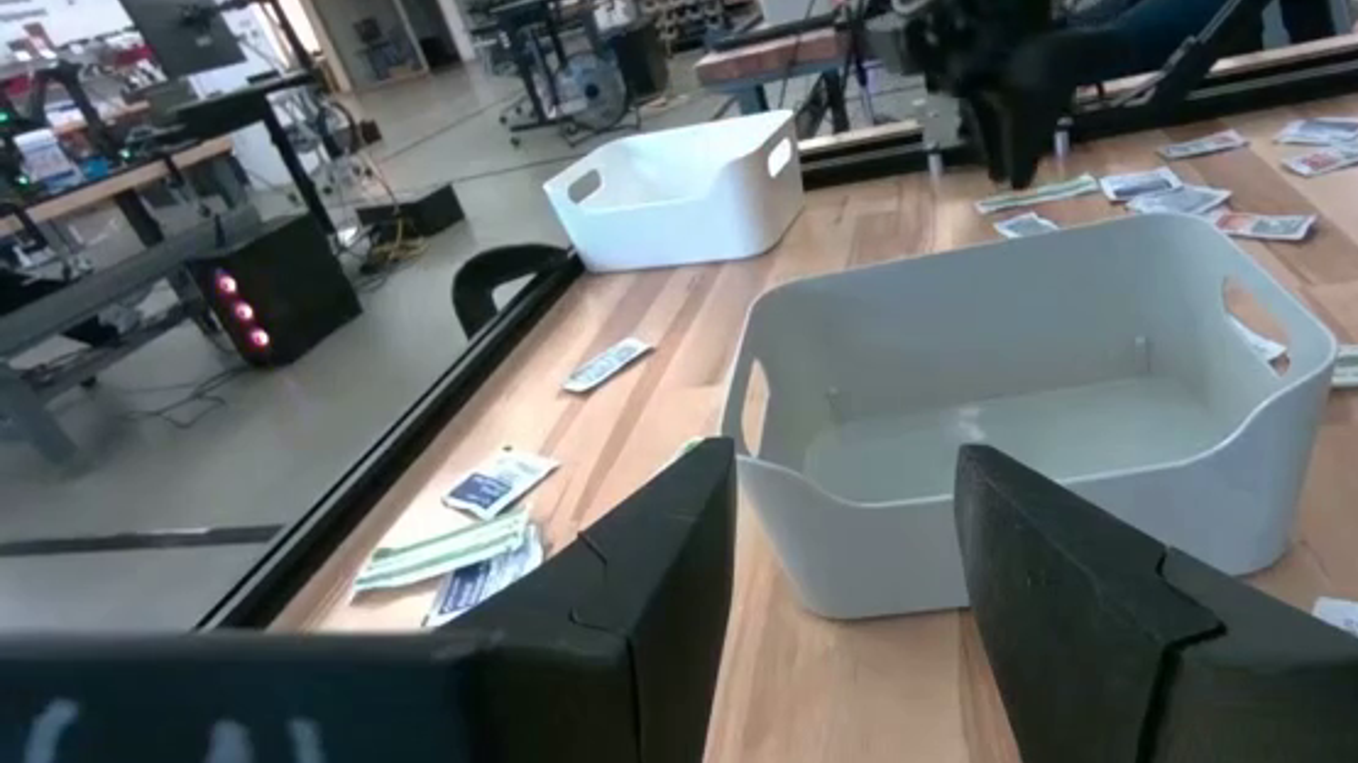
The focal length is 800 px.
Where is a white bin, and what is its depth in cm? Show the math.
Location: (715, 211)
Opposite edges: (559, 219), (798, 177)
Apparent span = √((798 − 559)² + (219 − 177)²) = 243 px
Real span ≈ 20.5 cm
Depth = focal length × real span ÷ apparent span = 800 × 20.5 ÷ 243 = 67.5 cm
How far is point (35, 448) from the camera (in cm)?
286.3
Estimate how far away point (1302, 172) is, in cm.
53.2
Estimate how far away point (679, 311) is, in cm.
58.1
